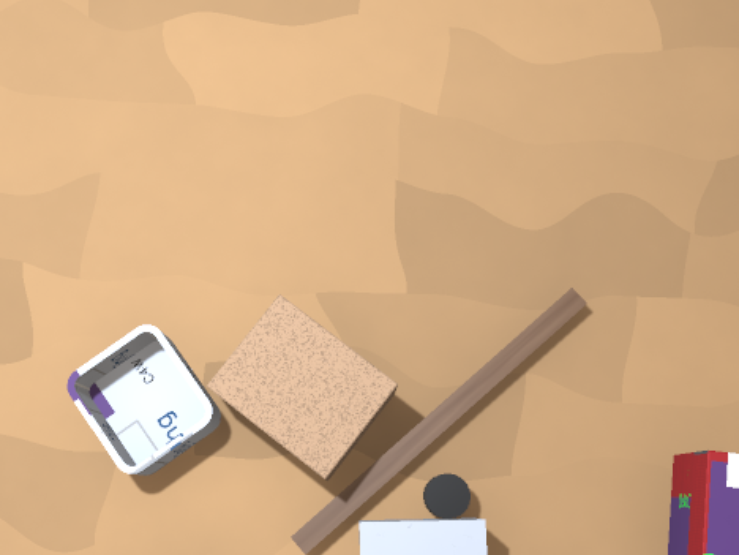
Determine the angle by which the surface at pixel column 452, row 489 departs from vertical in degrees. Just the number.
90
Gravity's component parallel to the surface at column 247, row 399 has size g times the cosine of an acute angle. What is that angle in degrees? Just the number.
90
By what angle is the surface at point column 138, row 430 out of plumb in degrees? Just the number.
90
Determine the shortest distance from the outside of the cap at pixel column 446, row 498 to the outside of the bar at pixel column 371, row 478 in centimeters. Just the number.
1.7
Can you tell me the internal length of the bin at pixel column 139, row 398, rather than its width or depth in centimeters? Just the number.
6.7
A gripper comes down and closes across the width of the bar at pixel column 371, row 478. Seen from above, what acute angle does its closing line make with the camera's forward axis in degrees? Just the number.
42
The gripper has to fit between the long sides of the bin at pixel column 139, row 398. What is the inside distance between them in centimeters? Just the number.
6.0
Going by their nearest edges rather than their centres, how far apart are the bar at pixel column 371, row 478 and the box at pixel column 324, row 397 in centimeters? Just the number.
1.1
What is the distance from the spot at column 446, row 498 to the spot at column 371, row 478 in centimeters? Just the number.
4.8
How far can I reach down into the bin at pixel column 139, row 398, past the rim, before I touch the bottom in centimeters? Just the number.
3.4
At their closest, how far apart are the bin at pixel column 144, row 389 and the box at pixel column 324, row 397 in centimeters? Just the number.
0.5
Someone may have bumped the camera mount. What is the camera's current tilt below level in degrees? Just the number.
77
